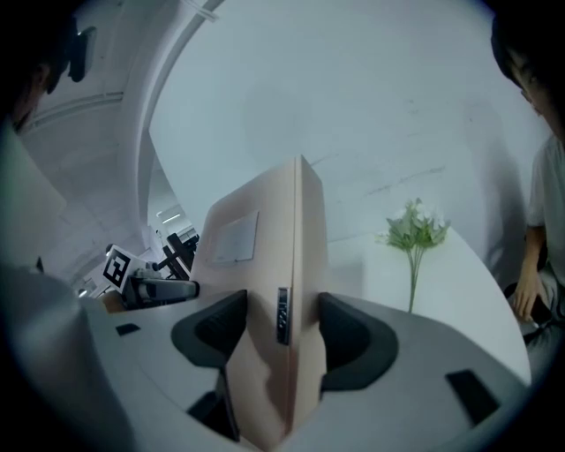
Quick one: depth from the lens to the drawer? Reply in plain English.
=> I can't tell, because I don't see any drawer.
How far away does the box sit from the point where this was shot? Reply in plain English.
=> Seen from the camera, the box lies at a depth of 10.9 centimeters.
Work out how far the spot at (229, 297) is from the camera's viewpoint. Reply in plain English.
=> The spot at (229, 297) sits 9.2 centimeters from the camera.
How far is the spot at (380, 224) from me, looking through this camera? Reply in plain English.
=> The camera is separated from the spot at (380, 224) by 40.2 centimeters.
